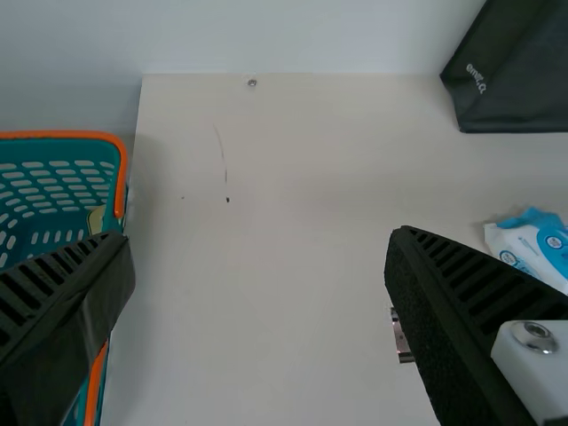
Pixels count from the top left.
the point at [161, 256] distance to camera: 41.3 cm
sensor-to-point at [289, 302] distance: 39.8 cm
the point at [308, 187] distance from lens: 46.9 cm
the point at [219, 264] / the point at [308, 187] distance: 15.5 cm
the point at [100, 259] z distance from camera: 9.7 cm
